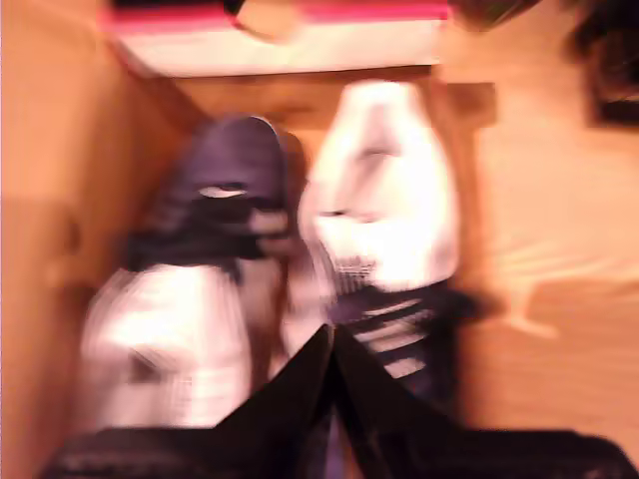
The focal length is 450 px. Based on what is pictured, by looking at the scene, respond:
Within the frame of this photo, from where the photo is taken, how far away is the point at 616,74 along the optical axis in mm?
342

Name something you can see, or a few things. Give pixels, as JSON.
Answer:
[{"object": "open box", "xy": [59, 250]}]

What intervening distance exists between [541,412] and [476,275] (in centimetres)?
9.2

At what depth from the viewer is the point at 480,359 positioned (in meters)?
0.293

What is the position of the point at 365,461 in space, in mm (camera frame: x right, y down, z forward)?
(7, 40, 82)

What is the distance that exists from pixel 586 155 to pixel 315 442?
1.080 feet

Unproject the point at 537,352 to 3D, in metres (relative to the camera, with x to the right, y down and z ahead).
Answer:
(0.135, 0.072, 0.292)

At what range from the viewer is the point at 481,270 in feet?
1.031

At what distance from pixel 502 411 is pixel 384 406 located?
23.2cm

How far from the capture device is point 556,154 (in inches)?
13.40

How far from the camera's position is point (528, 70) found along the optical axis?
37.0cm

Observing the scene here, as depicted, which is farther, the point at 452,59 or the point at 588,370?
the point at 452,59

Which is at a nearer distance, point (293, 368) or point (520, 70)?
point (293, 368)

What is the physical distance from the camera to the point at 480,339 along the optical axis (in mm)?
298

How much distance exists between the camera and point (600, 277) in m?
0.304

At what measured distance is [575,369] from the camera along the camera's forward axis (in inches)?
11.24

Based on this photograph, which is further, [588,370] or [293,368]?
[588,370]

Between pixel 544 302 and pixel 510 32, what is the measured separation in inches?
9.15
